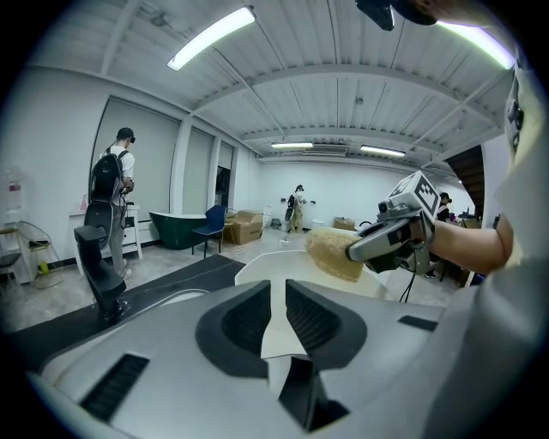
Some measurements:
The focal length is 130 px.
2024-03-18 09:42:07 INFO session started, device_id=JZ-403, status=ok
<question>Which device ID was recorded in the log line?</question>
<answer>The log line recorded the device ID JZ-403.</answer>
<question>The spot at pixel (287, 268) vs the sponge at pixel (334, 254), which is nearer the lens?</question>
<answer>sponge</answer>
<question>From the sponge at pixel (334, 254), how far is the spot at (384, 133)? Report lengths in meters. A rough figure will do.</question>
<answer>3.8</answer>
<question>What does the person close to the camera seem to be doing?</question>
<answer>They seem to be using a hand-held gripper to hold a yellowish, sponge-like object over a white basin.</answer>
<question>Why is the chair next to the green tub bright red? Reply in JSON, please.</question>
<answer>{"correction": "The chair next to the green tub is not red; it is blue.", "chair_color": "blue"}</answer>
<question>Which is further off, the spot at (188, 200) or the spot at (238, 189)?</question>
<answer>spot at (238, 189)</answer>
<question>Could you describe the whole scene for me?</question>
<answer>This is a fisheye view of a bright indoor room with white walls, a ribbed ceiling and long strip lights. In front is a gripper with dark jaws, and to the right an arm works a second gripper holding a yellowish, spongy item by a white basin. Further back, other people stand around the room, with a dark green tub, a blue chair and cardboard boxes along the side.</answer>
